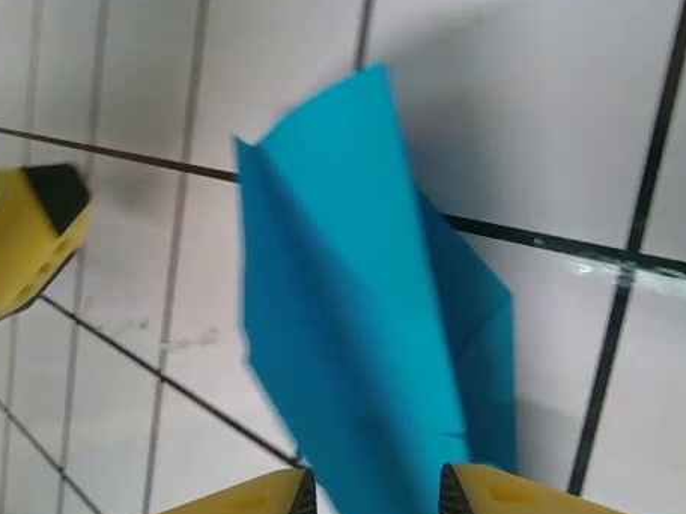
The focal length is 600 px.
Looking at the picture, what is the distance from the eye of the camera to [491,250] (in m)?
0.165

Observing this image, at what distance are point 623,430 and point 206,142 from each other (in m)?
0.199

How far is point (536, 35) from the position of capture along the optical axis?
15.7 cm

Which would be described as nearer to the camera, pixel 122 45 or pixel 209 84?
pixel 209 84

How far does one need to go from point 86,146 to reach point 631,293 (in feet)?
1.015

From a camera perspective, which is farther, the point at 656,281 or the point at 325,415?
the point at 325,415

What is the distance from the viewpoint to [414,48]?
18.5 cm

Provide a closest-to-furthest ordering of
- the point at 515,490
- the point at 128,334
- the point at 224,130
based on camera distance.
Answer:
the point at 515,490, the point at 224,130, the point at 128,334

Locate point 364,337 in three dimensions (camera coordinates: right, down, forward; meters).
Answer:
(0.006, 0.023, 0.166)

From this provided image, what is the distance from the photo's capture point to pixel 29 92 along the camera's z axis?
41.0 cm

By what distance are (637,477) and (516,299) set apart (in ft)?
0.171

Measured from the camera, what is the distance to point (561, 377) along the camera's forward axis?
0.493 feet

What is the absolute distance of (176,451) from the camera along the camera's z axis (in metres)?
0.278

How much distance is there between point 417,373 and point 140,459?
0.204 meters

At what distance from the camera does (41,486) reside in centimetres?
39.5

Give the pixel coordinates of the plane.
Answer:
[336, 317]

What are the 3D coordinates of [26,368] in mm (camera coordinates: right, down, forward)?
(-218, 77, 412)

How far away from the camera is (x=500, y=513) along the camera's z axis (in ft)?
0.233
